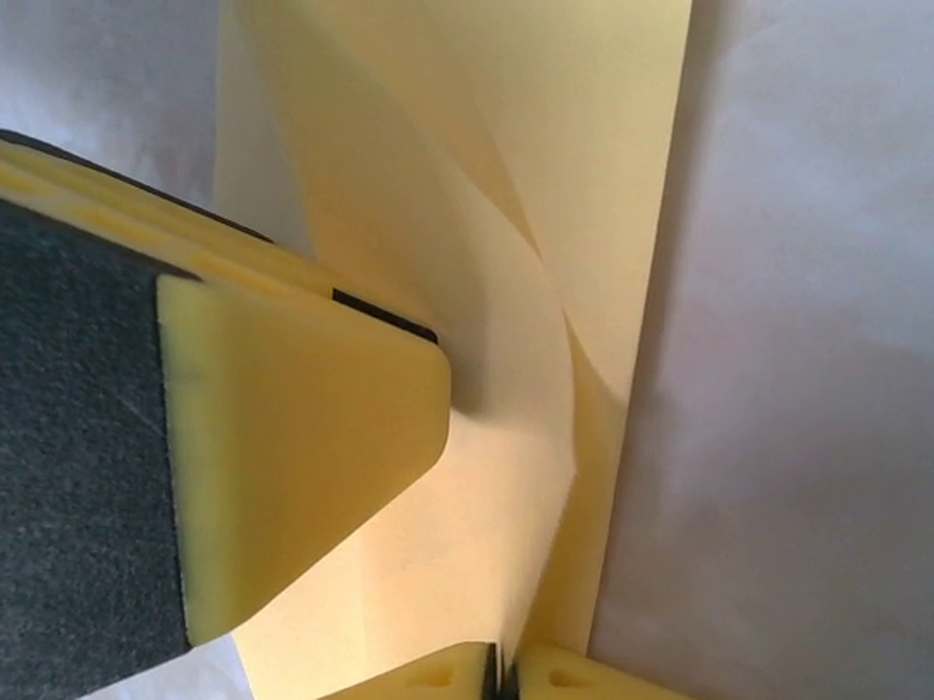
Would the gripper still be short of the paper at (x=516, y=258) after advancing 0.72 centimetres in the direction it points?
(a) No
(b) Yes

b

To point the jaws dead-on at the paper at (x=516, y=258), how much should they move horizontally and vertically in the tool frame?
(a) 0 centimetres right / 5 centimetres down
(b) 0 centimetres right / 5 centimetres up

b

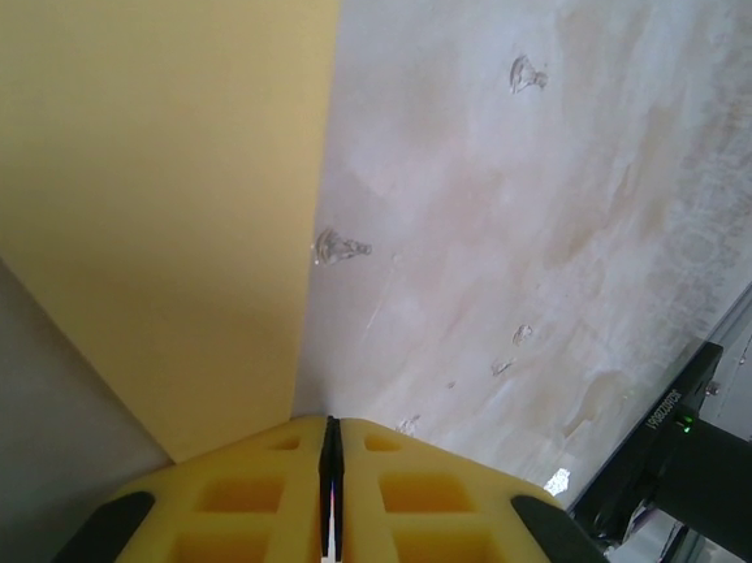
Would the gripper still be short of the black bracket at (x=687, y=447) after advancing 10 centimetres in the direction it points?
(a) Yes
(b) No

a

To point the jaws dead-on at the black bracket at (x=687, y=447), how much should they move horizontally and vertically in the tool frame?
(a) 21 centimetres left / 16 centimetres up
(b) 21 centimetres right / 16 centimetres down
(c) 21 centimetres right / 16 centimetres up
(d) 21 centimetres left / 16 centimetres down

b

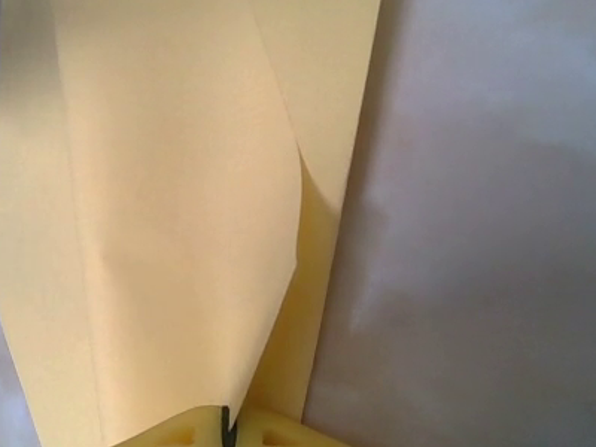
Would the gripper still be short of the paper at (x=154, y=152) after advancing 1 centimetre in the direction it points?
(a) Yes
(b) No

a

To point the jaws dead-on at the paper at (x=154, y=152), how much should they move horizontally and vertically in the tool frame?
(a) 1 centimetre left / 4 centimetres down
(b) 1 centimetre left / 4 centimetres up

b

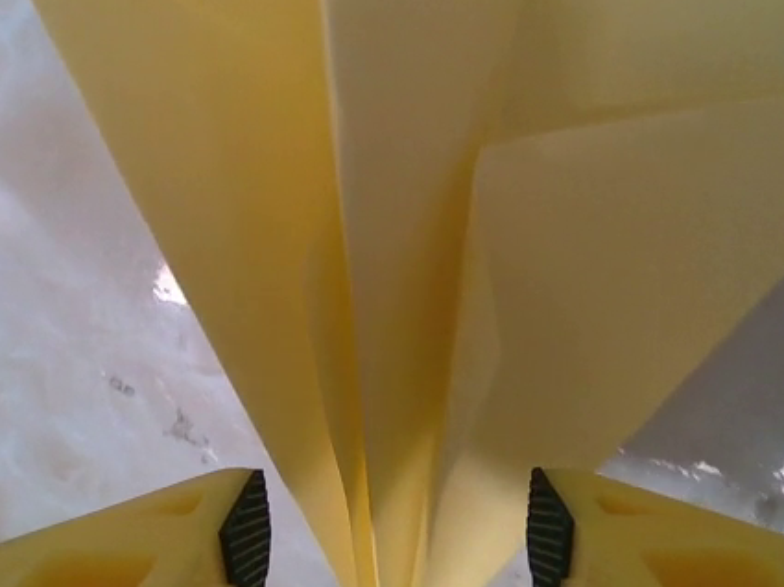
Would the gripper still be short of the plane at (x=415, y=146) after advancing 6.8 centimetres in the direction it points?
(a) Yes
(b) No

b

To point the jaws dead-on at the plane at (x=415, y=146), how much should they move horizontally and vertically in the tool frame?
(a) 0 centimetres right / 4 centimetres up
(b) 0 centimetres right / 4 centimetres down

a

